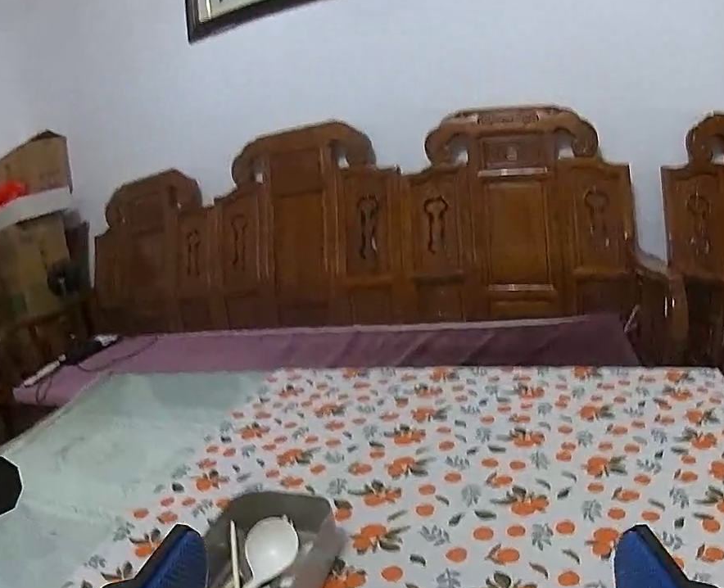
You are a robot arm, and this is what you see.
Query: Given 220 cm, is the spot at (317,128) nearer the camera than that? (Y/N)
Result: Y
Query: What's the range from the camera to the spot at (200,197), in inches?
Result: Roughly 74.2 in
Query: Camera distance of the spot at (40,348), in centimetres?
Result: Roughly 177.0 cm
